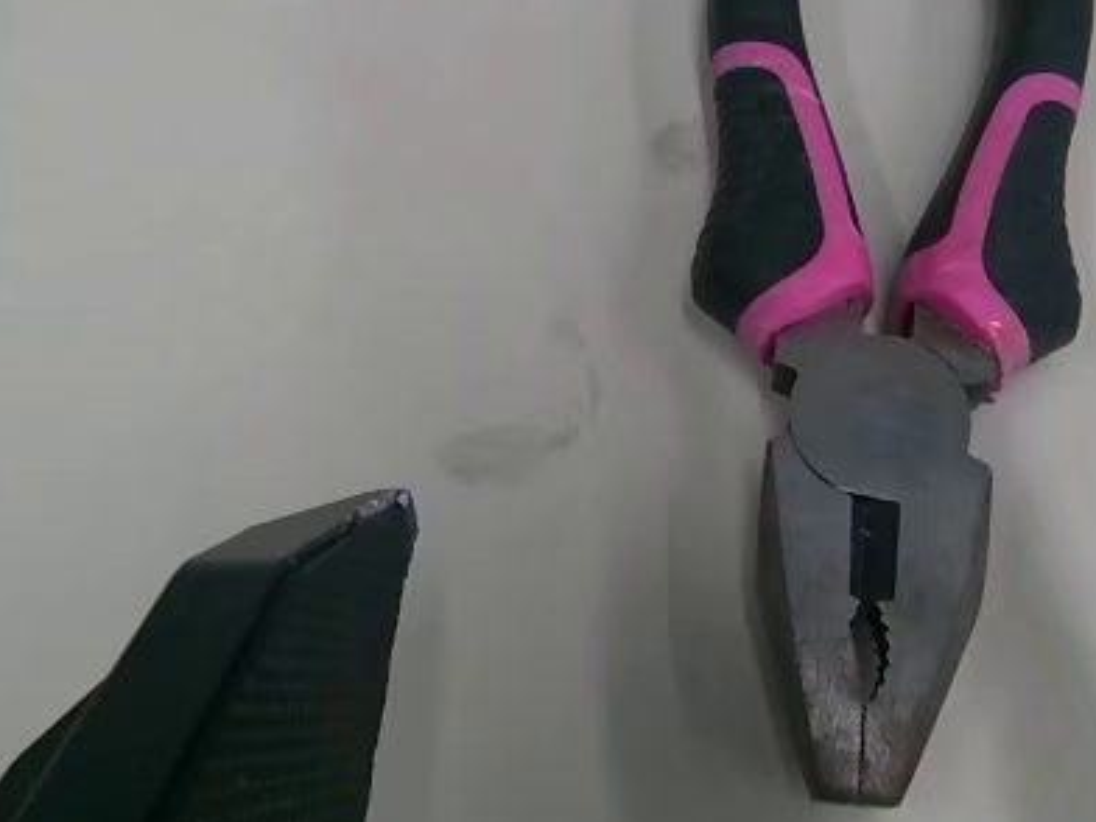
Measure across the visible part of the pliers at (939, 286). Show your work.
True size: about 5.0 cm
Endpoints: (691, 271), (1076, 295)
Apparent size = sqrt((1076 - 691)^2 + (295 - 271)^2) = 386 px
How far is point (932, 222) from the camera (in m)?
0.144
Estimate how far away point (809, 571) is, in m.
0.123
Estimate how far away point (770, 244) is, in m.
0.141
